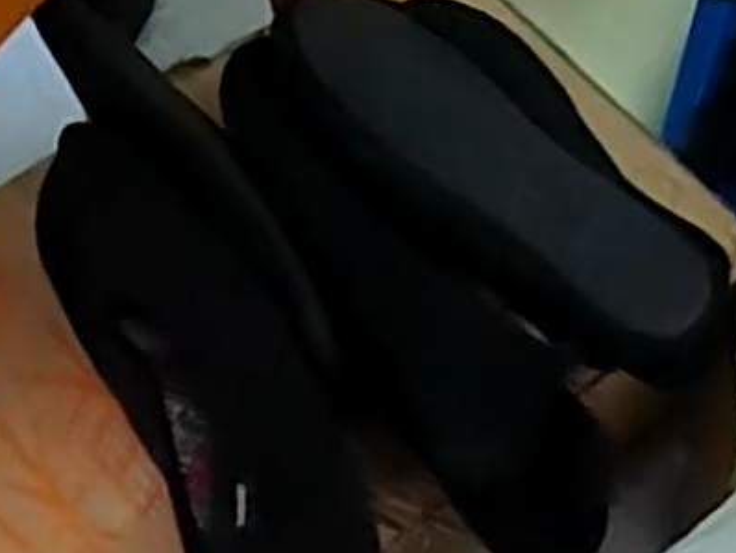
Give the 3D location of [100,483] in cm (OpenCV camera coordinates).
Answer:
(-13.3, 10.3, 62.0)

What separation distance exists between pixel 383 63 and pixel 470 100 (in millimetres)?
49

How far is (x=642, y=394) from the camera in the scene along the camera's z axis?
2.818 ft

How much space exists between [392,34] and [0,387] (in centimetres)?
27.5

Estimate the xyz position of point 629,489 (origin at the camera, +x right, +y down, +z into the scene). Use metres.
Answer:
(0.189, 0.153, 0.876)

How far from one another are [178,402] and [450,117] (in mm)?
191

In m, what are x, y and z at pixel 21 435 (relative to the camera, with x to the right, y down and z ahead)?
(-0.177, 0.082, 0.639)

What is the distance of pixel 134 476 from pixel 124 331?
77mm

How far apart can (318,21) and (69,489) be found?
0.27 m

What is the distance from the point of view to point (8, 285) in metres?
0.68

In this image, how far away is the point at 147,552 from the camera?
0.61 metres

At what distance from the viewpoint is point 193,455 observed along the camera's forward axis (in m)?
0.56

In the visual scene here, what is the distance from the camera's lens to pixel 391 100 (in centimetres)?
61.3

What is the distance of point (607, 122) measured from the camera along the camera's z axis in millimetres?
719

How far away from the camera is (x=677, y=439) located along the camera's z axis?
860 mm

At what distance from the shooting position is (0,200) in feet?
2.34

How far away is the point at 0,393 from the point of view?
2.144ft

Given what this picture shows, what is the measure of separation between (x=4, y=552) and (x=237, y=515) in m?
0.16
